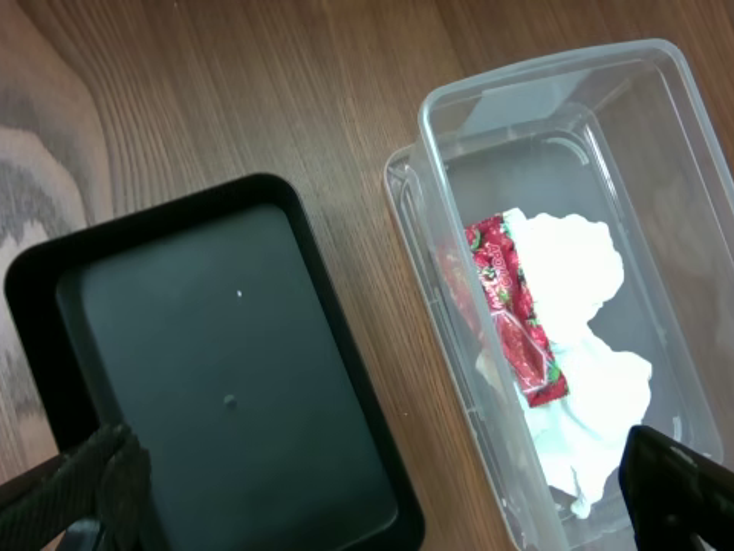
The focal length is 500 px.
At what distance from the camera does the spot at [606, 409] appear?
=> Approximately 35.3 centimetres.
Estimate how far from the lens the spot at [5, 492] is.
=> Approximately 6.9 centimetres.
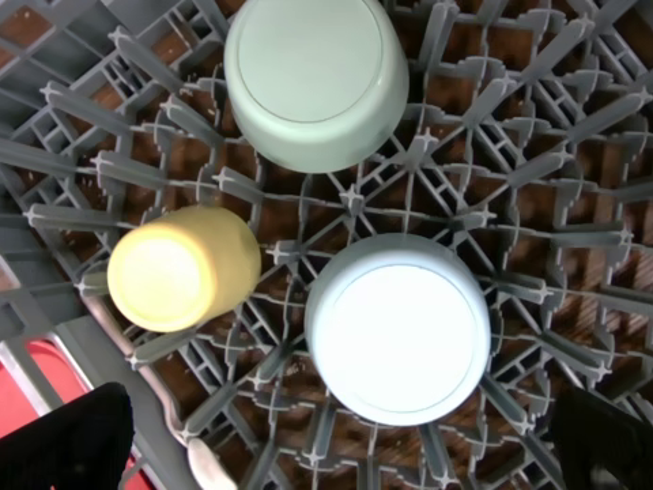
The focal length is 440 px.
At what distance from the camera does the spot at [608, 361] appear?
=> Approximately 28.3 centimetres.
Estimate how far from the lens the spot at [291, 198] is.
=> Approximately 32.2 centimetres.
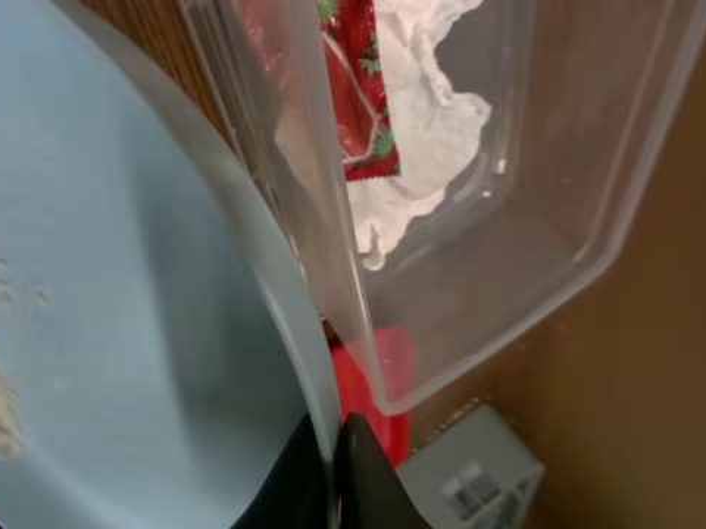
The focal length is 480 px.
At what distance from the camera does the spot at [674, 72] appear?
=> Approximately 22.6 centimetres.
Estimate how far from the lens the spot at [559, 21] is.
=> Approximately 27.1 centimetres.
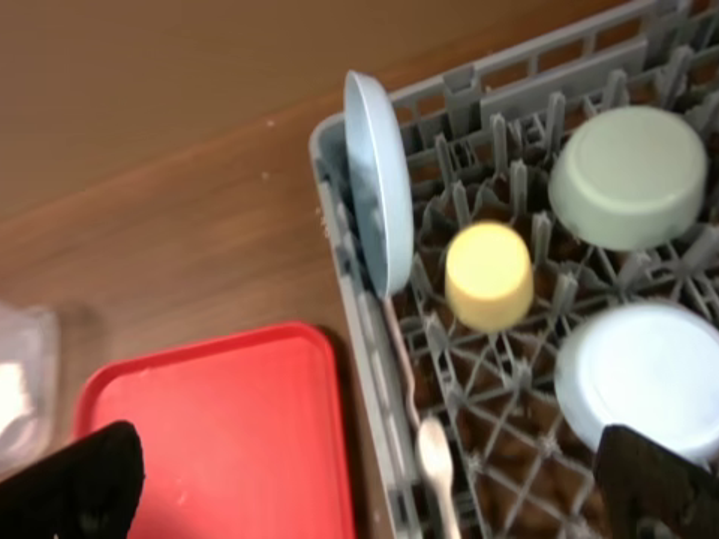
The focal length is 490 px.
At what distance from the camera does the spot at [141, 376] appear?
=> Approximately 53.4 centimetres.
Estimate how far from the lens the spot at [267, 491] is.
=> Approximately 44.4 centimetres.
